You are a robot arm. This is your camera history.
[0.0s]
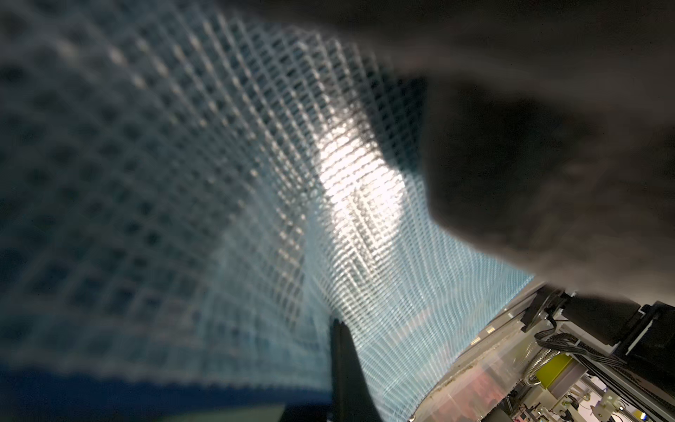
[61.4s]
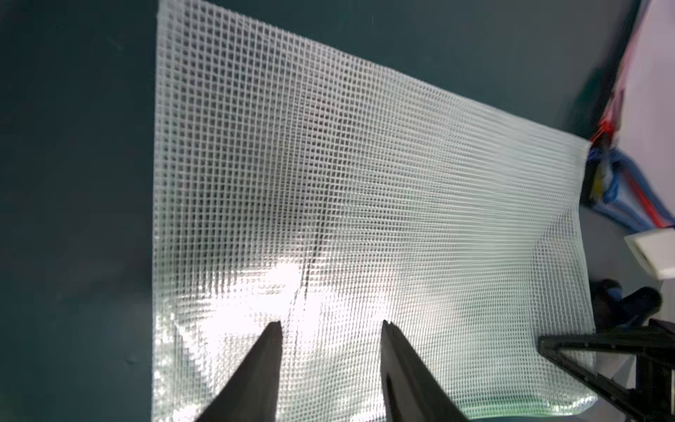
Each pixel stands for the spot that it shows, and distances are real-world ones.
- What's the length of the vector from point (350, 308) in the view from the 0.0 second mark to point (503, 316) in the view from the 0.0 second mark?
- Approx. 232 millimeters.
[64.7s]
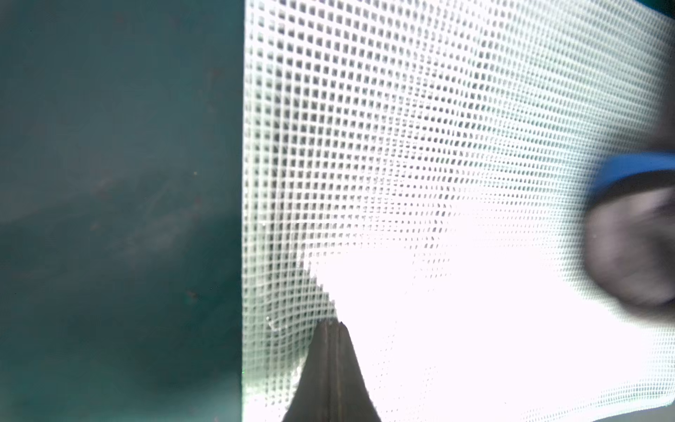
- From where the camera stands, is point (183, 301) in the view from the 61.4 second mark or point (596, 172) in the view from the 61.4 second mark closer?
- Point (183, 301) in the view from the 61.4 second mark.
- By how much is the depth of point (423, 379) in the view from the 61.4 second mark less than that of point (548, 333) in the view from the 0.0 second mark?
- 267 millimeters.
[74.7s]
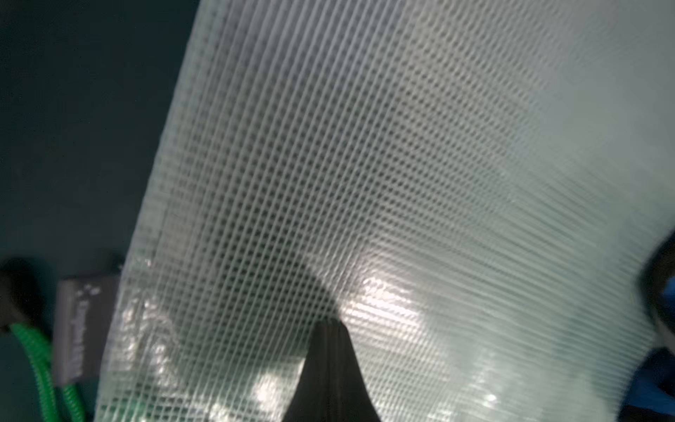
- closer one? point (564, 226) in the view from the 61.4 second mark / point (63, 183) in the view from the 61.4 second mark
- Point (63, 183) in the view from the 61.4 second mark.
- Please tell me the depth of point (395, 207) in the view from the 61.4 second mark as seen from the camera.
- Approx. 142 millimeters.
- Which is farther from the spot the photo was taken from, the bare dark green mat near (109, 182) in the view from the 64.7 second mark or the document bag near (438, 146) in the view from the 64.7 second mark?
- The document bag.
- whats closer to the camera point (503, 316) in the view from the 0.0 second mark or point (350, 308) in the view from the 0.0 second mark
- Point (350, 308) in the view from the 0.0 second mark.
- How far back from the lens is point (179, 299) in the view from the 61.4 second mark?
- Approx. 110 millimeters.
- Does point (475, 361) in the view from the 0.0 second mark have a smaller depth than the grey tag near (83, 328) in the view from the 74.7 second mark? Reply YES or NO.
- NO.
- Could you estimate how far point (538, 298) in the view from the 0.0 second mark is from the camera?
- Approx. 283 millimeters.
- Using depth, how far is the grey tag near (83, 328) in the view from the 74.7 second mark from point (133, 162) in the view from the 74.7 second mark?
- Approx. 55 millimeters.
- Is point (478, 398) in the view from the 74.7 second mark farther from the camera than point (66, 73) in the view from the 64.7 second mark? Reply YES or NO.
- YES.
